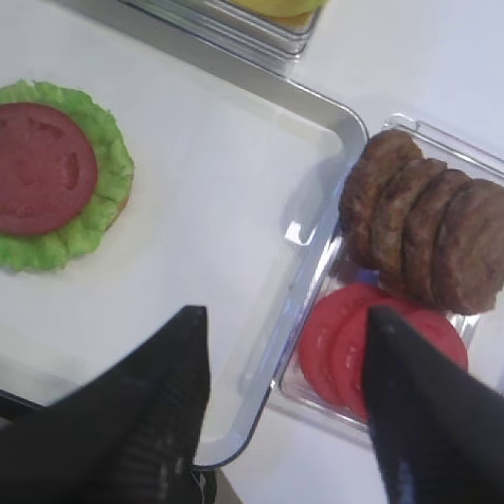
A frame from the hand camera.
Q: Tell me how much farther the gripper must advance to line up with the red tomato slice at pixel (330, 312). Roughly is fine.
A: 17 cm
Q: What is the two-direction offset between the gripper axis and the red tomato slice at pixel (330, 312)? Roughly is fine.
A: 3 cm to the right, then 9 cm down
